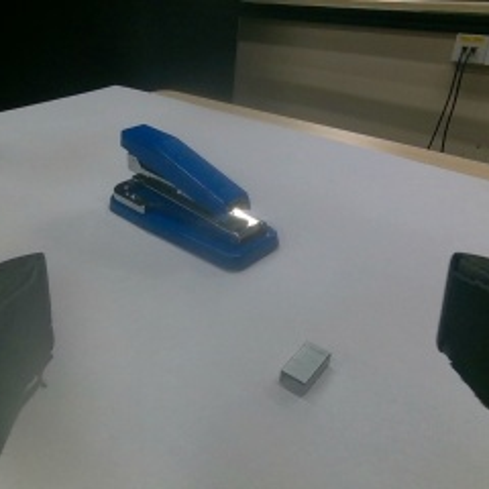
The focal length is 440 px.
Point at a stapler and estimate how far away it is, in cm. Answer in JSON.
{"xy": [178, 198], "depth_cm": 30.7}
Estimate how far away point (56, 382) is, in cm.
20.0
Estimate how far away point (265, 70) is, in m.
1.668
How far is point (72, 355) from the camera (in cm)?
21.4
